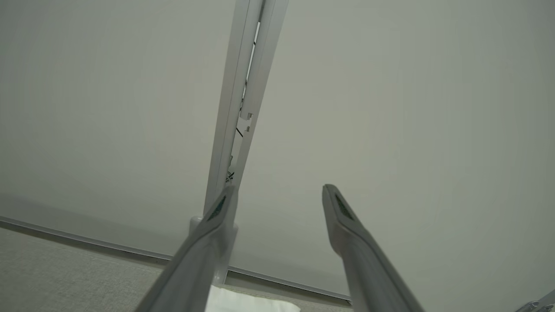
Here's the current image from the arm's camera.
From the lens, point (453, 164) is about 337 mm away.
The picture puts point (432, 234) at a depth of 399 mm.
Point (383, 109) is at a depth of 303 mm.
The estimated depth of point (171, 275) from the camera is 61 mm.
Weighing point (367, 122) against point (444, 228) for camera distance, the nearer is point (367, 122).
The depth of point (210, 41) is 309 mm.
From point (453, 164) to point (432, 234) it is 146 mm.
